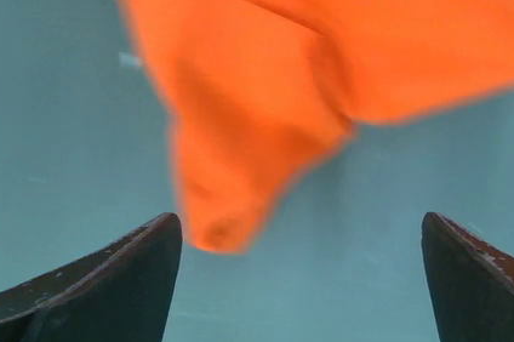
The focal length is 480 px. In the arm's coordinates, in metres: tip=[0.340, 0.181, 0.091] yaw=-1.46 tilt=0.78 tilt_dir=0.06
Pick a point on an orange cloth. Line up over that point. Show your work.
Orange cloth: at (306, 1)
Where the gripper would land: (294, 186)
Error right in the image ≈ 0.003 m
Error up in the image ≈ 0.078 m
Image right, in the arm's axes = (cos(yaw), sin(yaw)) = (cos(-1.46), sin(-1.46)) = (0.111, -0.994)
Image up, in the arm's axes = (-sin(yaw), cos(yaw)) = (0.994, 0.111)
Move = error right * image right + error up * image up = 0.003 * (0.111, -0.994) + 0.078 * (0.994, 0.111) = (0.078, 0.006) m
Target = tip + move = (0.340, 0.181) + (0.078, 0.006) = (0.418, 0.187) m
Distance to move = sqrt(0.078^2 + 0.006^2) = 0.078 m
Lined up before the move (within 0.02 m)? 0.078 >= 0.02, so no
